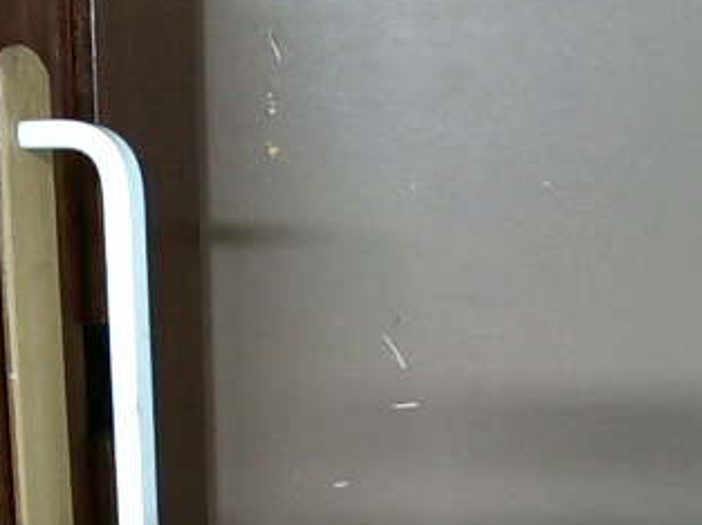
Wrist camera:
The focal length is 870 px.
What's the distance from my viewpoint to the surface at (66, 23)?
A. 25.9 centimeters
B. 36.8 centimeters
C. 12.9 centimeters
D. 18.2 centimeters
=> A.
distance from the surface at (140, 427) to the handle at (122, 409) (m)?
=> 0.007 meters
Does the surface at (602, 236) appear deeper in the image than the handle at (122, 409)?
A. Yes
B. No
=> A.
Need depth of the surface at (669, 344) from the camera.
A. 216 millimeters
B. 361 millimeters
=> B.
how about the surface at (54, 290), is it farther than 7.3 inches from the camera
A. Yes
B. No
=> A.
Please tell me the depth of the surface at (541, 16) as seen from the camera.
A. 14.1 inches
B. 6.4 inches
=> A.
